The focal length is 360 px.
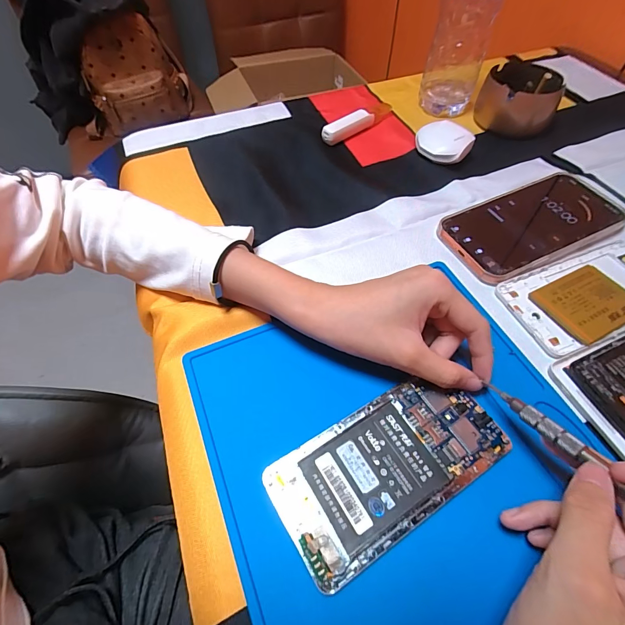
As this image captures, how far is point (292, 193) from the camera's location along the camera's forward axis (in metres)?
0.370

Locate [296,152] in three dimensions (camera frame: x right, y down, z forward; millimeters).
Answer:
(-18, -184, 417)

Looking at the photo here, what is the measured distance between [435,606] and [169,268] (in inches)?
10.48

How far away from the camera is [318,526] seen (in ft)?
0.660

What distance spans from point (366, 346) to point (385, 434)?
0.190ft

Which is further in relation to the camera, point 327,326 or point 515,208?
point 515,208

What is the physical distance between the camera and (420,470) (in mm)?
219

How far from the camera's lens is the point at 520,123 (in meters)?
0.427

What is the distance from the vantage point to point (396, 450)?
0.226 meters

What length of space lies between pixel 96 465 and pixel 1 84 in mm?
1282

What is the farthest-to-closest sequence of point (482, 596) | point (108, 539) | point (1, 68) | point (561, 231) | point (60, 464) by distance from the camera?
point (1, 68) > point (60, 464) > point (108, 539) > point (561, 231) > point (482, 596)

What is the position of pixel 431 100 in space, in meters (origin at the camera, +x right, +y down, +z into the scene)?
(0.152, -0.271, 0.465)

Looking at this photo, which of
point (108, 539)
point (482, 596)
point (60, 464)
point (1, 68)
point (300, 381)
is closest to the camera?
point (482, 596)

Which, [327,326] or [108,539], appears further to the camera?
[108,539]

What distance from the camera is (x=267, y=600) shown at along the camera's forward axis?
7.36 inches

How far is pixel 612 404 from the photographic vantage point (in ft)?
0.780

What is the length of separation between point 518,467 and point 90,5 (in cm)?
106.1

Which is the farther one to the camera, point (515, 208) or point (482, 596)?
point (515, 208)

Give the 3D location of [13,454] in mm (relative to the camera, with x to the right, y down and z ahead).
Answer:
(-337, 160, 409)

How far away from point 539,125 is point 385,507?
0.464 m

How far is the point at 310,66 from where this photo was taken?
39.68 inches

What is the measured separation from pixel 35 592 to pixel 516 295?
1.516 ft

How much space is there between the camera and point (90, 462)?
1.428ft
